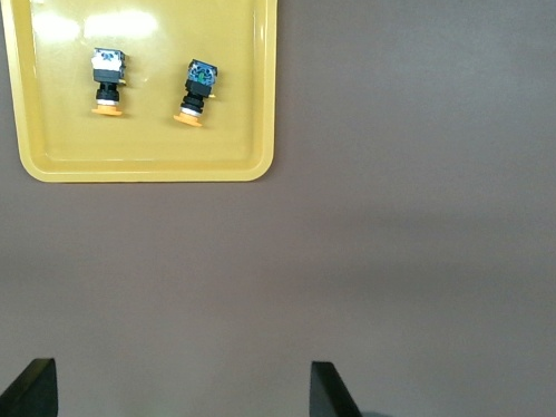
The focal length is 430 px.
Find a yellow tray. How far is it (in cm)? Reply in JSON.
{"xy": [171, 13], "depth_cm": 54.6}
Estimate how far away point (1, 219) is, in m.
0.618
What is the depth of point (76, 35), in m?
0.554
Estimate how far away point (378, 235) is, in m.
0.612
